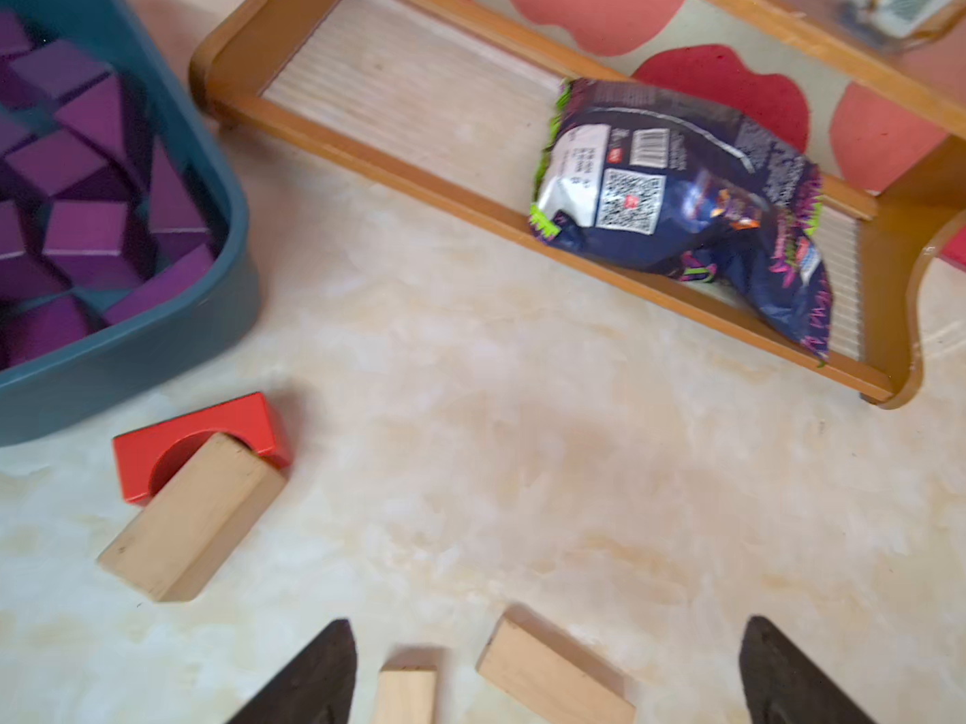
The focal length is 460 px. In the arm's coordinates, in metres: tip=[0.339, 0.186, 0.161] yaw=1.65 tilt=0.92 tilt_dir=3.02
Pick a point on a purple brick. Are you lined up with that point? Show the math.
Purple brick: at (2, 35)
Where the gripper would land if it went straight down: (469, 626)
Gap right in the picture ≈ -0.272 m
Gap up in the picture ≈ 0.262 m
Picture right, in the arm's axes = (cos(yaw), sin(yaw)) = (cos(1.65), sin(1.65)) = (-0.079, 0.997)
Picture up, in the arm's axes = (-sin(yaw), cos(yaw)) = (-0.997, -0.079)
Move = gap right * picture right + gap up * picture up = -0.272 * (-0.079, 0.997) + 0.262 * (-0.997, -0.079) = (-0.240, -0.292) m
Goal = tip + move = (0.339, 0.186) + (-0.240, -0.292) = (0.099, -0.106) m
Length of the move = sqrt((-0.240)^2 + (-0.292)^2) = 0.378 m
Lined up (within 0.02 m)? 0.378 >= 0.02, so no
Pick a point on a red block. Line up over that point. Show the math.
Red block: at (152, 452)
Where the gripper would land if it went straight down: (469, 626)
Gap right in the picture ≈ -0.143 m
Gap up in the picture ≈ 0.061 m
Picture right, in the arm's axes = (cos(yaw), sin(yaw)) = (cos(1.65), sin(1.65)) = (-0.079, 0.997)
Picture up, in the arm's axes = (-sin(yaw), cos(yaw)) = (-0.997, -0.079)
Move = gap right * picture right + gap up * picture up = -0.143 * (-0.079, 0.997) + 0.061 * (-0.997, -0.079) = (-0.050, -0.147) m
Goal = tip + move = (0.339, 0.186) + (-0.050, -0.147) = (0.289, 0.039) m
Length of the move = sqrt((-0.050)^2 + (-0.147)^2) = 0.155 m
Lined up already (within 0.02 m)? 0.155 >= 0.02, so no
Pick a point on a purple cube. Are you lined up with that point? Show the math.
Purple cube: at (97, 242)
Where the gripper would land if it went straight down: (469, 626)
Gap right in the picture ≈ -0.192 m
Gap up in the picture ≈ 0.153 m
Picture right, in the arm's axes = (cos(yaw), sin(yaw)) = (cos(1.65), sin(1.65)) = (-0.079, 0.997)
Picture up, in the arm's axes = (-sin(yaw), cos(yaw)) = (-0.997, -0.079)
Move = gap right * picture right + gap up * picture up = -0.192 * (-0.079, 0.997) + 0.153 * (-0.997, -0.079) = (-0.137, -0.204) m
Goal = tip + move = (0.339, 0.186) + (-0.137, -0.204) = (0.202, -0.018) m
Length of the move = sqrt((-0.137)^2 + (-0.204)^2) = 0.246 m
Lined up (within 0.02 m)? 0.246 >= 0.02, so no
